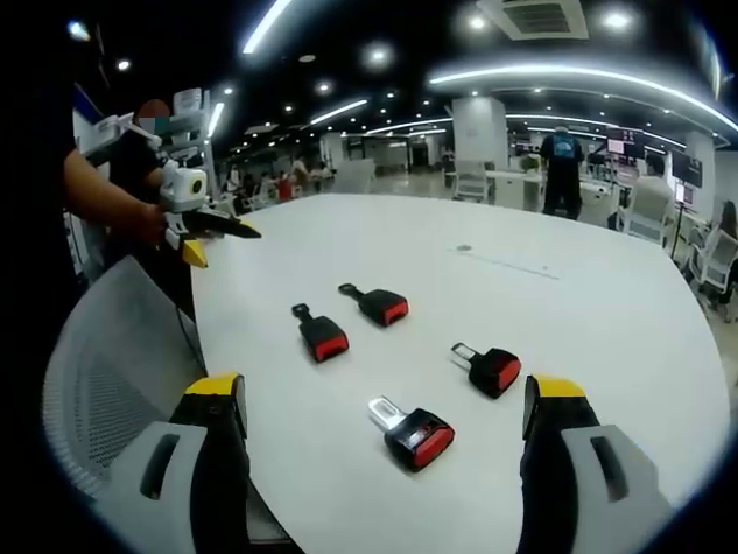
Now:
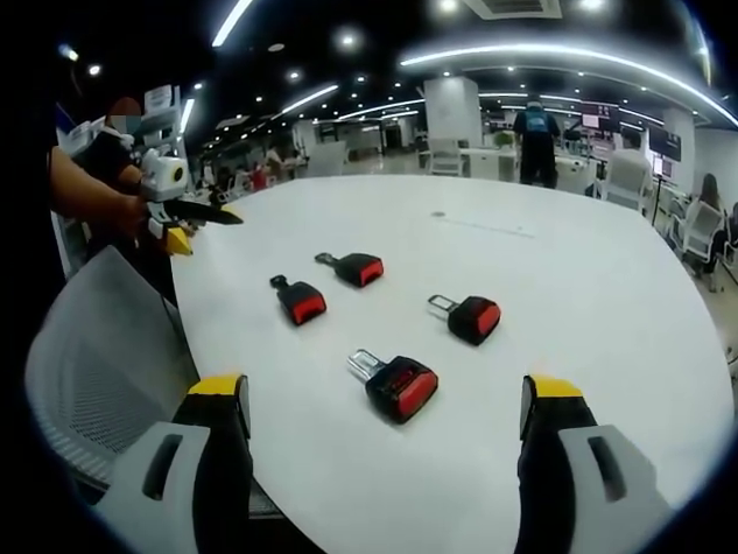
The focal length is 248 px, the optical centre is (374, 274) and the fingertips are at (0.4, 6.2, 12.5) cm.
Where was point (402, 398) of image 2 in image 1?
[419, 451]
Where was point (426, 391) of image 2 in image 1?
[442, 444]
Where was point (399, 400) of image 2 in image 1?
[416, 453]
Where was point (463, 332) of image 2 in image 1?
[483, 385]
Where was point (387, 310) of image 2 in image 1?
[410, 355]
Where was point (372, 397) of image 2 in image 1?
[390, 445]
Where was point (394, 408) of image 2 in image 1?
[410, 459]
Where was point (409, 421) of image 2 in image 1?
[423, 470]
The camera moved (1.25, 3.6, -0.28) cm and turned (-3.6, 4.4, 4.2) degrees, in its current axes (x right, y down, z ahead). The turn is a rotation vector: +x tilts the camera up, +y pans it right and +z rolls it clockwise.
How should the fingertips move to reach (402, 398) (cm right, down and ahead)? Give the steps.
In image 1: (419, 451)
Lens distortion: too large to triangulate
Estimated depth ≈ 17.9 cm
Right of the camera ≈ 2.2 cm
Down from the camera ≈ 9.9 cm
Offset = (right, down, depth) - fingertips = (2.2, 9.9, 17.9) - (0.4, 6.2, 12.5) = (1.8, 3.7, 5.4) cm
Between the fingers? no
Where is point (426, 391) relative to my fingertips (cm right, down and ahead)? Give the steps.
In image 1: (442, 444)
Lens distortion: too large to triangulate
Estimated depth ≈ 19.0 cm
Right of the camera ≈ 4.3 cm
Down from the camera ≈ 9.9 cm
Offset = (right, down, depth) - fingertips = (4.3, 9.9, 19.0) - (0.4, 6.2, 12.5) = (3.9, 3.7, 6.5) cm
Between the fingers? no
